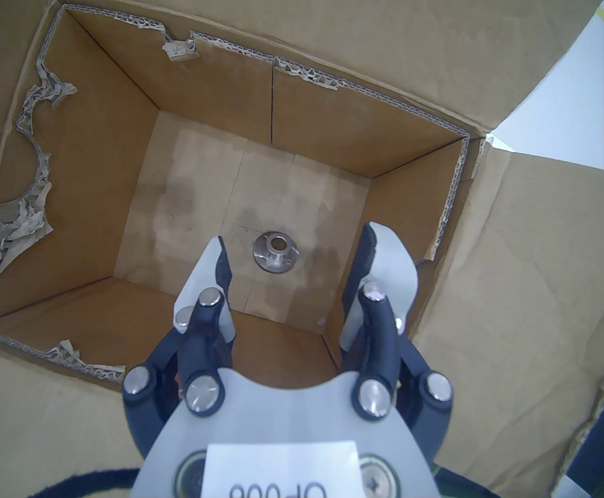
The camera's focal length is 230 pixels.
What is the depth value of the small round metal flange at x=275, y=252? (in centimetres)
30.2cm

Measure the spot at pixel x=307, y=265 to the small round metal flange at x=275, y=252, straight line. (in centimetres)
4.7cm

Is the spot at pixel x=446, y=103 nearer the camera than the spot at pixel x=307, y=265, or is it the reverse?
the spot at pixel x=446, y=103

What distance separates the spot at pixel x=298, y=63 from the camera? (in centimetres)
13.5cm

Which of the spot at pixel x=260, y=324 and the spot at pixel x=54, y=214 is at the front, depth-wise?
the spot at pixel x=54, y=214

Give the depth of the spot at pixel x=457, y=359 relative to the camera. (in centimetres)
14.8cm

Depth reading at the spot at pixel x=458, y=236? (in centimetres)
15.0cm

